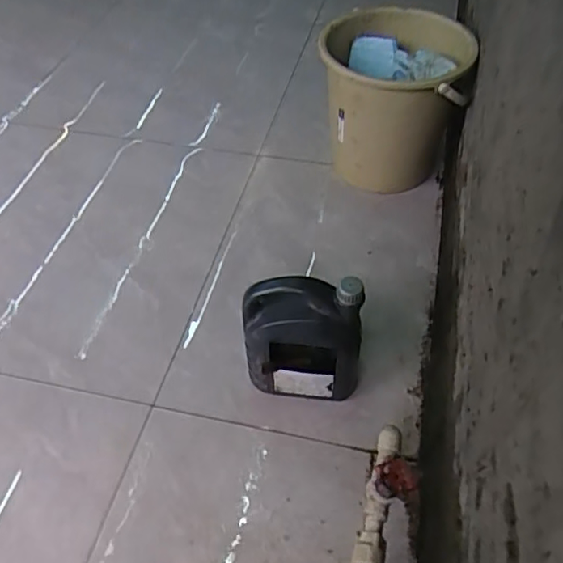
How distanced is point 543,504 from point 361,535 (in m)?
0.426

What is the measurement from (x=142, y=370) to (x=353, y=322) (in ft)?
1.549

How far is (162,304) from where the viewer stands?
1.319m

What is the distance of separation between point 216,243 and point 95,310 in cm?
33.2

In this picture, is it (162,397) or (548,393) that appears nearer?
(548,393)

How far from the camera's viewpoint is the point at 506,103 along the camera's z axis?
90.3cm

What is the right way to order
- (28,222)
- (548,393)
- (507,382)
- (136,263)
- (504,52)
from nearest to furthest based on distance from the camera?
(548,393) < (507,382) < (504,52) < (136,263) < (28,222)

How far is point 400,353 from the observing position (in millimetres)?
1241

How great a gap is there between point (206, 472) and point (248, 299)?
329mm

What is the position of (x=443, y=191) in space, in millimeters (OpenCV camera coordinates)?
(448, -249, 1578)

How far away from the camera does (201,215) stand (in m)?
1.528

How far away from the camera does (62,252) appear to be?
1471 millimetres

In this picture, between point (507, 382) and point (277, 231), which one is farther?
point (277, 231)

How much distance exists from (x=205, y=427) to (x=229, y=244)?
504mm

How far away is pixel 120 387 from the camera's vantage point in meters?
1.163

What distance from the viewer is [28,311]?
132.1cm

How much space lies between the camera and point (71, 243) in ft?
4.912

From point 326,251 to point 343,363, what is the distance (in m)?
0.443

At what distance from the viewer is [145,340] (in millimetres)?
1251

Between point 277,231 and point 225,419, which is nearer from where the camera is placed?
point 225,419

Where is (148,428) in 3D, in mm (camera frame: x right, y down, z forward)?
(-257, 284, 1106)

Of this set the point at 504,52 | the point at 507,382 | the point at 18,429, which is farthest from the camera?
the point at 18,429

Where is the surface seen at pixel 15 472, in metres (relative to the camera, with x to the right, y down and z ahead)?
(-0.501, 0.361, 1.077)
